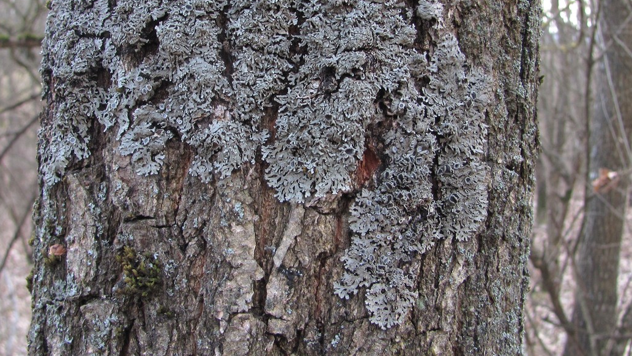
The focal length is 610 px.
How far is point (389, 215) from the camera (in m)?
0.240
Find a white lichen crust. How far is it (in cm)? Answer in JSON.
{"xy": [282, 73], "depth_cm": 24.6}
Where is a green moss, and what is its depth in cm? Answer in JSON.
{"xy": [139, 271], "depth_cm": 24.6}
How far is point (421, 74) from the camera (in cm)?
24.6
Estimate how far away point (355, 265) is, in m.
0.239
